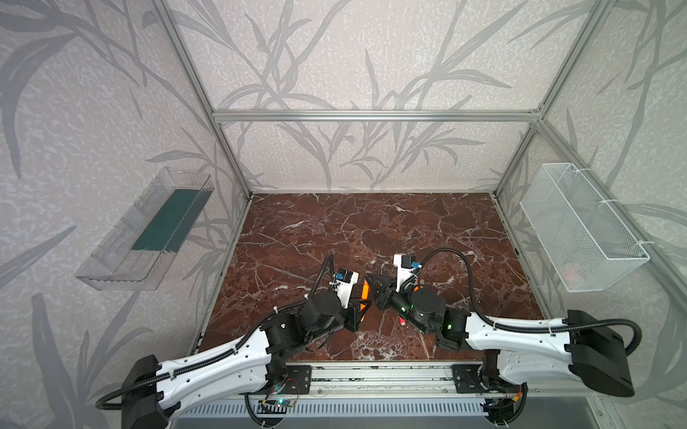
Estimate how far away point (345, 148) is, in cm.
110.6
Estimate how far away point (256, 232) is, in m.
1.098
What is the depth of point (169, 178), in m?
0.785
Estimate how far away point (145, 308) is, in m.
0.698
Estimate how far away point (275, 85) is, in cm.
90.1
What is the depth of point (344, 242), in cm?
106.6
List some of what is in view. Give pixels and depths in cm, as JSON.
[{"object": "aluminium base rail", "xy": [429, 379], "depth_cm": 76.7}, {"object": "white wire mesh basket", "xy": [583, 252], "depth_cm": 78.5}]
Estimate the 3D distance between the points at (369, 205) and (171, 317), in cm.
80.6
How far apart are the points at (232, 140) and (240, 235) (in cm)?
38.4
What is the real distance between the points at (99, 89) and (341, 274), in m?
0.675
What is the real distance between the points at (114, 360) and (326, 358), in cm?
51.1
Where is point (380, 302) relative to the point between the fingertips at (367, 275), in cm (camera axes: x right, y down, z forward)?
2.9, 4.9, -7.6
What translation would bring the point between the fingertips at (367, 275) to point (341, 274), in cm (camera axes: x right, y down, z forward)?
-6.7, -2.0, -7.0
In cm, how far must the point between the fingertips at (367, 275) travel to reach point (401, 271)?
11.2
